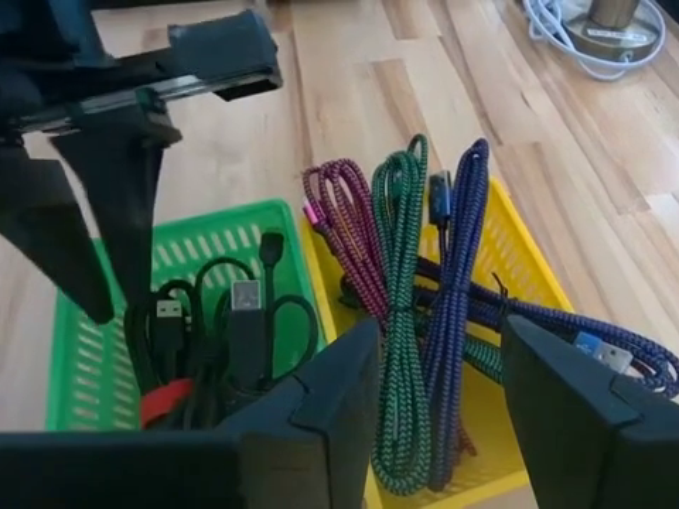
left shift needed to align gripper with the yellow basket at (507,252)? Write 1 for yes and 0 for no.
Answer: 0
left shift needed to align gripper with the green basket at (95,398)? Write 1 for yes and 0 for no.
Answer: 1
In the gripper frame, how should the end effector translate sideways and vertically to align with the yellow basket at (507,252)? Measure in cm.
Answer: right by 4.7, then down by 2.9
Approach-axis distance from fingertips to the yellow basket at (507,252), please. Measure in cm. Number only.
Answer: 13.8
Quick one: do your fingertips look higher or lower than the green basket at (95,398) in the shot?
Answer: higher
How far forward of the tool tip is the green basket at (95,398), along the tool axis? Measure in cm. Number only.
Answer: 7.4
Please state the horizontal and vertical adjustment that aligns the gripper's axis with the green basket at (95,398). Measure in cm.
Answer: left by 14.8, then down by 7.5
